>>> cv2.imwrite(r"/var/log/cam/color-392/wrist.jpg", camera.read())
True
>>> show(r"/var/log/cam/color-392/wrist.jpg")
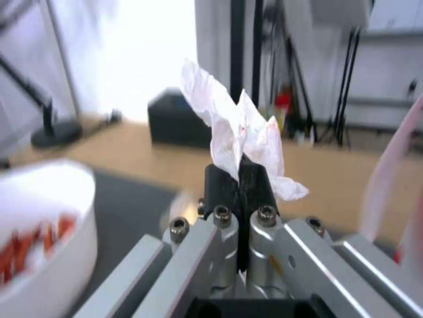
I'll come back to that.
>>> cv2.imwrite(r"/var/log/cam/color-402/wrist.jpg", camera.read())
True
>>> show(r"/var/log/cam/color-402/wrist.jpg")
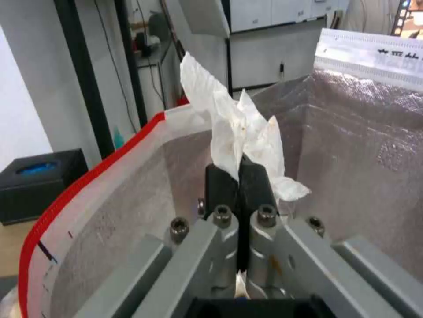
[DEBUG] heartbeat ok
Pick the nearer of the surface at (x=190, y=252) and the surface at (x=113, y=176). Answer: the surface at (x=190, y=252)
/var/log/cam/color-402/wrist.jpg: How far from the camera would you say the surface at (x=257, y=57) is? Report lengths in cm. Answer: about 287 centimeters
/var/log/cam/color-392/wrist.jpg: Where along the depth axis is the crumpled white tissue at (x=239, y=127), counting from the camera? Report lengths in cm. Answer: about 13 centimeters
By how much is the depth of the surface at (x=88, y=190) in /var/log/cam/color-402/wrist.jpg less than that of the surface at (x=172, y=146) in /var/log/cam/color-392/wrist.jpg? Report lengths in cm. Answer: 46 centimeters
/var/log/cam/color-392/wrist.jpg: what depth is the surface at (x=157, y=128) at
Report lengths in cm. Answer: about 63 centimeters
